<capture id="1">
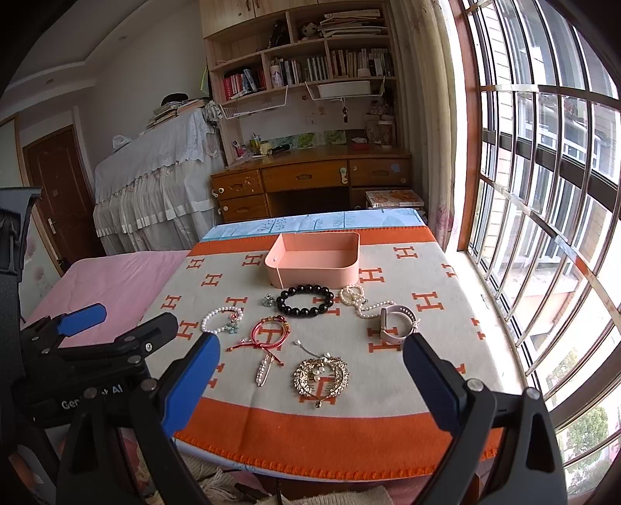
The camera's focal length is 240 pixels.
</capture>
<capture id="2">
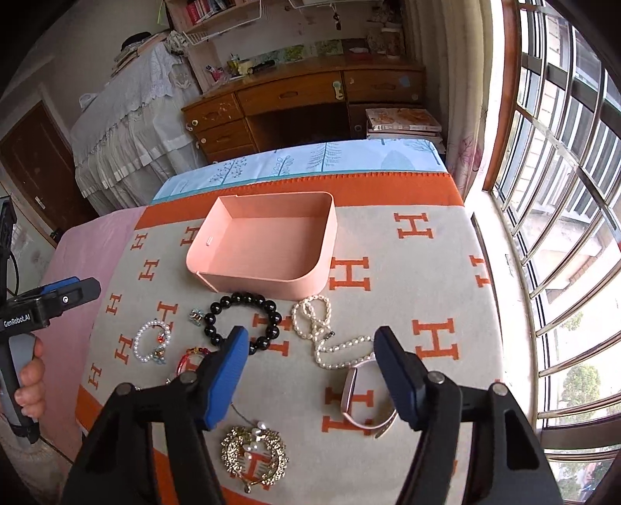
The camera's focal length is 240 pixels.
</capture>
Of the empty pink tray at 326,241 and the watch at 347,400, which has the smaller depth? watch
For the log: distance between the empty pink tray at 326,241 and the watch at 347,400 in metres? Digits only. 0.160
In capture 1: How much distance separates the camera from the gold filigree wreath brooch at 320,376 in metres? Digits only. 0.289
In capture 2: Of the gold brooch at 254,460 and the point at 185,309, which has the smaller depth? gold brooch at 254,460
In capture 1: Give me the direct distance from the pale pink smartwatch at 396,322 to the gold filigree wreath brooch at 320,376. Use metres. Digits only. 0.142
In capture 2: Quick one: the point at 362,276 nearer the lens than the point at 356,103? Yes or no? yes
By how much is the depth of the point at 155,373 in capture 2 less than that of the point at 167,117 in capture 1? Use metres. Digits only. 1.015
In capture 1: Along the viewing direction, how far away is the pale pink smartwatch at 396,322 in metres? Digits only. 0.340
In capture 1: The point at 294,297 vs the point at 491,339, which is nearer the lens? point at 294,297
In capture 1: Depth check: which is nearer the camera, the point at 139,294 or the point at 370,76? point at 139,294
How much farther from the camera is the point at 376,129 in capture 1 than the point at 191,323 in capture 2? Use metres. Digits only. 1.061
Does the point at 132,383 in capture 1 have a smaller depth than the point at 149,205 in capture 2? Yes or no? yes
